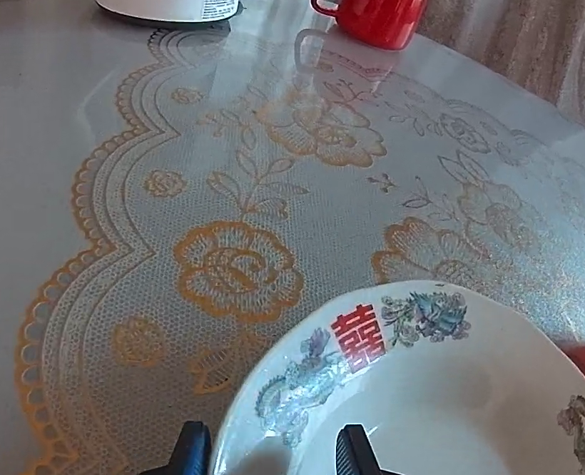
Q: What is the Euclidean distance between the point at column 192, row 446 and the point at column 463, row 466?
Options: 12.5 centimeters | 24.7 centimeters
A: 12.5 centimeters
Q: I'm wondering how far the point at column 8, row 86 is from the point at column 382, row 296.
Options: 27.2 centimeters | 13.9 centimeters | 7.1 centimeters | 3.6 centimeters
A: 27.2 centimeters
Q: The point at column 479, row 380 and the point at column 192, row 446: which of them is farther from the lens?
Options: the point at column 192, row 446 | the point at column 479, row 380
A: the point at column 479, row 380
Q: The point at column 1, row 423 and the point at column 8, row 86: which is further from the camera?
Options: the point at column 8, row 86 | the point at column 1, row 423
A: the point at column 8, row 86
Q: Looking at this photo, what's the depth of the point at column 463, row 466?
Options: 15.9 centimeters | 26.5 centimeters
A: 15.9 centimeters
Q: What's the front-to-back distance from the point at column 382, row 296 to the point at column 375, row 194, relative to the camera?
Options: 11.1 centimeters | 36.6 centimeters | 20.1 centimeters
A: 11.1 centimeters
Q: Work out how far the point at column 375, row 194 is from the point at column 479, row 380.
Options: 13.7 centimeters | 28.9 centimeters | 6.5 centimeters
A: 13.7 centimeters
